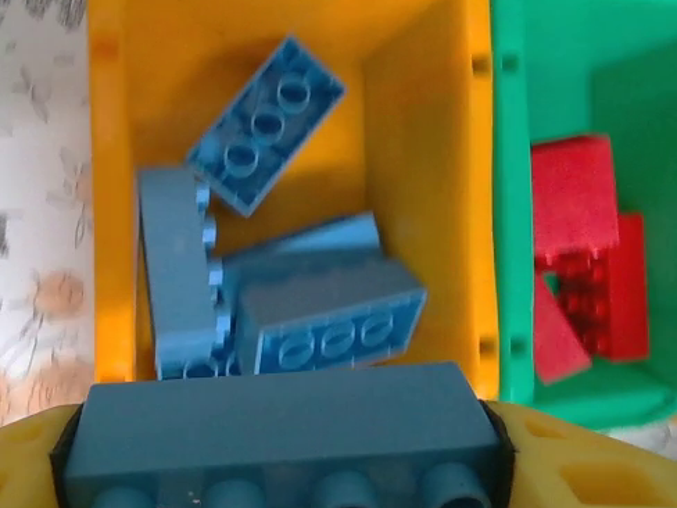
In the photo, is the blue brick at (292, 92) further right or further left than the green bin at (601, 46)?
=> left
Does the blue brick at (292, 92) have a width smaller than 0.018 metres? Answer yes or no.
=> no
